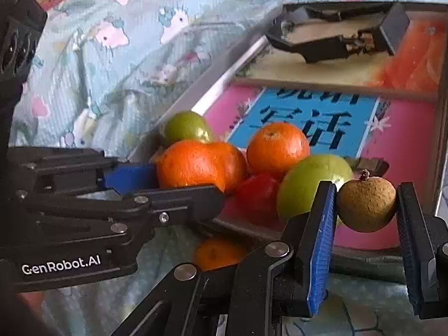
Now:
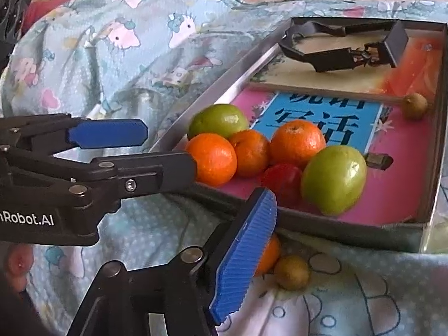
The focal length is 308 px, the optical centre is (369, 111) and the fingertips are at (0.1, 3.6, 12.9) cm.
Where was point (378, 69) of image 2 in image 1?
[375, 57]
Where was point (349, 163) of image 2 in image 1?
[330, 176]
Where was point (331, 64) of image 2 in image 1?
[323, 53]
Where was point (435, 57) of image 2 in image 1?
[440, 41]
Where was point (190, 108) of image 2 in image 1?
[169, 110]
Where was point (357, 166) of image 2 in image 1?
[340, 180]
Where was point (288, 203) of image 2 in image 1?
[264, 221]
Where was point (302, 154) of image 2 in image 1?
[277, 165]
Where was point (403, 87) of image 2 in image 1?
[403, 78]
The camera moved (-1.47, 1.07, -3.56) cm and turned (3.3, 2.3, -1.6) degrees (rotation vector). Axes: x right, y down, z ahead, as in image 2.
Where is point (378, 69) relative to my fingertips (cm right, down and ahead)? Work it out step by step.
Match in image 1: (375, 57)
Lens distortion: small
Corrected for the turn = (375, 57) rotated by (-3.3, -2.3, 1.6) degrees = (364, 75)
Shift in x = 364 - 378 = -14 px
Pixels from centre = 364 - 369 = -5 px
Depth = (focal length * move right - pixels from centre * move ahead) / shift = (308 * (-1.47) - (-5) * (-3.56)) / (-14) = (-452.76 - 17.8) / (-14) = -470.56 / (-14) = 33.6 cm
Right of the camera = (x - centre x) * depth / focal length = (378 - 369) * 33.6 / 308 = 1.0 cm
Down from the camera = (y - centre y) * depth / focal length = (69 - 111) * 33.6 / 308 = -4.6 cm
Offset = (right, down, depth) - fingertips = (1.0, -4.6, 33.6) - (0.1, 3.6, 12.9) = (0.9, -8.2, 20.7) cm
Is that point where the fingertips would close? no
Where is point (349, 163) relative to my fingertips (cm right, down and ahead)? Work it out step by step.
Match in image 1: (330, 176)
Lens distortion: small
Corrected for the turn = (330, 176) rotated by (-3.3, -2.3, 1.6) degrees = (315, 194)
Shift in x = 315 - 349 = -34 px
Pixels from centre = 315 - 369 = -54 px
Depth = (focal length * move right - pixels from centre * move ahead) / shift = (308 * (-1.47) - (-54) * (-3.56)) / (-34) = (-452.76 - 192.24) / (-34) = -645 / (-34) = 19.0 cm
Right of the camera = (x - centre x) * depth / focal length = (349 - 369) * 19.0 / 308 = -1.2 cm
Down from the camera = (y - centre y) * depth / focal length = (163 - 111) * 19.0 / 308 = 3.2 cm
Offset = (right, down, depth) - fingertips = (-1.2, 3.2, 19.0) - (0.1, 3.6, 12.9) = (-1.3, -0.4, 6.1) cm
Is that point where the fingertips would close? no
